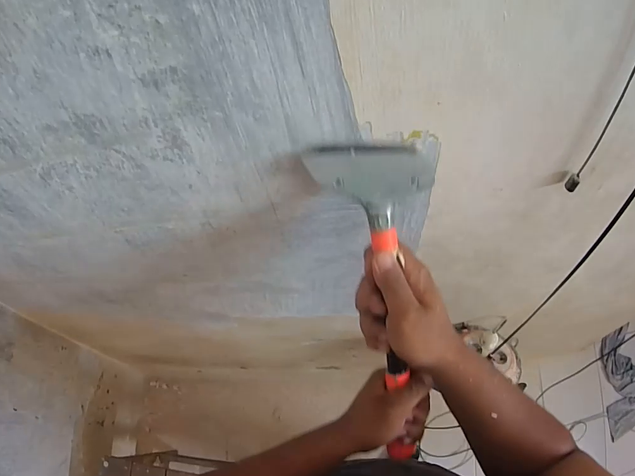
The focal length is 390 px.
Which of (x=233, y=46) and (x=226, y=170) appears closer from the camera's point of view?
(x=233, y=46)

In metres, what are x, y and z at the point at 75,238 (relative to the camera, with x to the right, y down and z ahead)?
(-0.309, 0.000, 0.431)

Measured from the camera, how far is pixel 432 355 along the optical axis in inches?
11.65

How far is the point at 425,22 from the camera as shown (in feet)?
0.667

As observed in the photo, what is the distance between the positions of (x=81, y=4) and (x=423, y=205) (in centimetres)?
34.6

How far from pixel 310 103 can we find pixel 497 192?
0.711 feet

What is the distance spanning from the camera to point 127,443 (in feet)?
3.958

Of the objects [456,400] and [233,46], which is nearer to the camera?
[233,46]

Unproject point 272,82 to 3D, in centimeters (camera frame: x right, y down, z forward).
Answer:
(-2.8, -10.4, 24.5)

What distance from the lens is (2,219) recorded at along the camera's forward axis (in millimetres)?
380

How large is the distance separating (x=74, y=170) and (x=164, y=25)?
0.627 ft

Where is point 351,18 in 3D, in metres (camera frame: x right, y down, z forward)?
(0.024, -0.128, 0.203)

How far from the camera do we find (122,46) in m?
0.204

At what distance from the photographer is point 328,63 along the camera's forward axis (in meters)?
0.233

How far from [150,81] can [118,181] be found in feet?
0.446

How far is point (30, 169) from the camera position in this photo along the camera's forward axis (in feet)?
0.979

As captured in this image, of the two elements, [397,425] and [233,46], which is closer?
[233,46]

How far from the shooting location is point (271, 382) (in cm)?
135.6

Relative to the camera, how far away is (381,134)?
0.295m

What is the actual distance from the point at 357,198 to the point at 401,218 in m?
0.124

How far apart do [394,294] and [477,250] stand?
24.6cm
